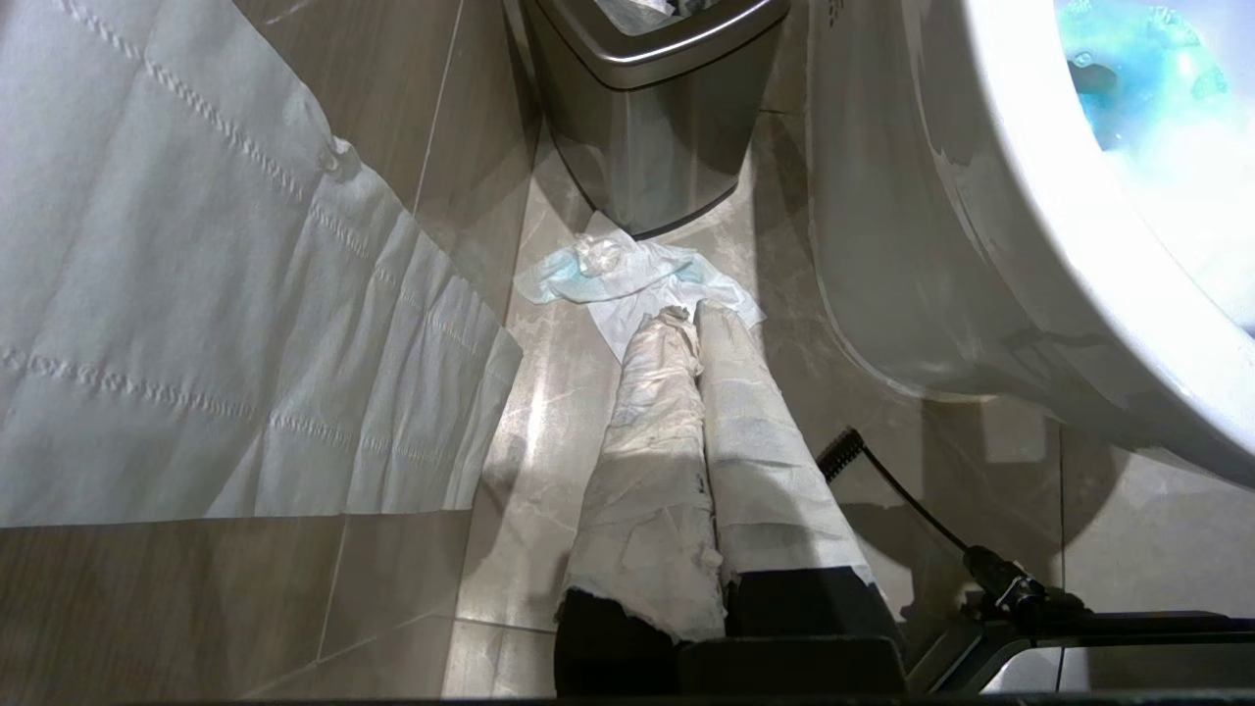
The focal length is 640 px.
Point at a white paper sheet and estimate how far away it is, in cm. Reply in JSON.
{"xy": [259, 356], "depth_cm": 16.2}
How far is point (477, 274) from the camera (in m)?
0.639
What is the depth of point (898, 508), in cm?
70.4
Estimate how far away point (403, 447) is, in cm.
26.6
